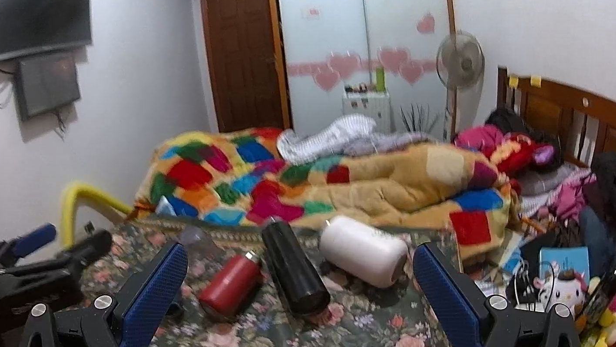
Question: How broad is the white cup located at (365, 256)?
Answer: 3.3 in.

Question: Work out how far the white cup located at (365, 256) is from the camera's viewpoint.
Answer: 14.9 in.

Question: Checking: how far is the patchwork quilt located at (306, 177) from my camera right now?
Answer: 36.9 in.

